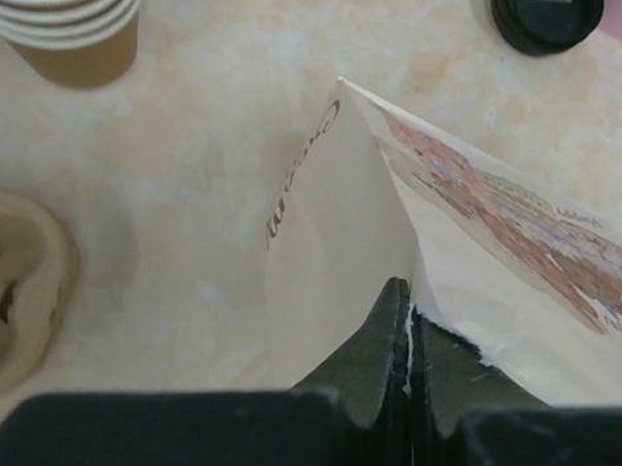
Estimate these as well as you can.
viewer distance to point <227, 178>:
40.7 centimeters.
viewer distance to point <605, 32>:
49.3 centimeters.
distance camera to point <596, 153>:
46.6 centimeters.
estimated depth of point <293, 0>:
44.2 centimeters.
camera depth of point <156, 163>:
40.1 centimeters.
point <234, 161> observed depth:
41.0 centimeters.
